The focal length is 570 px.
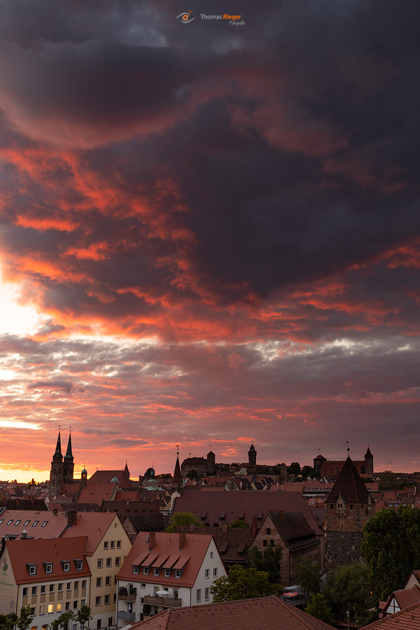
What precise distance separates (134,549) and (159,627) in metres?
47.6

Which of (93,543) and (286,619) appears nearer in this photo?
(286,619)

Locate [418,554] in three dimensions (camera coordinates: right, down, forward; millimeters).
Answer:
(22361, 25658, 60594)

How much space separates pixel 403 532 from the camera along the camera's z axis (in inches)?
2453

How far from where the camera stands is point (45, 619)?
62.1 m

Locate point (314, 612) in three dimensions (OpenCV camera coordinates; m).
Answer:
(10.29, 29.21, 55.66)

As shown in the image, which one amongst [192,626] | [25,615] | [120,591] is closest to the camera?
[192,626]

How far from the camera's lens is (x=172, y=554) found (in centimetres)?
6838

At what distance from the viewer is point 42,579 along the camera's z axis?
208 feet

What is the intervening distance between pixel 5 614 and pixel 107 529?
1557cm

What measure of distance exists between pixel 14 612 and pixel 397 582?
134ft

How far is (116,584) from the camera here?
71375 millimetres

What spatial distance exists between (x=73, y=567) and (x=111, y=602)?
7.20 metres

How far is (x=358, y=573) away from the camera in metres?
69.3

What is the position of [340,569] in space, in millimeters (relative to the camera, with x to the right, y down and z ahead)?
(16385, 31935, 71062)

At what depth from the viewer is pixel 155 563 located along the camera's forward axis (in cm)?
6781

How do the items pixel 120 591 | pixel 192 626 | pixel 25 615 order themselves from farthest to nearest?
pixel 120 591 → pixel 25 615 → pixel 192 626

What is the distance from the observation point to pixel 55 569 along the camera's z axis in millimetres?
66062

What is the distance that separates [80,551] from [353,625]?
110ft

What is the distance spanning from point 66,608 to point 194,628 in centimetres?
4433

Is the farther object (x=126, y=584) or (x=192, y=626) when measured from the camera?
(x=126, y=584)

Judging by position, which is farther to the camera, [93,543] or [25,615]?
[93,543]

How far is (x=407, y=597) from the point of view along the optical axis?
38062 mm
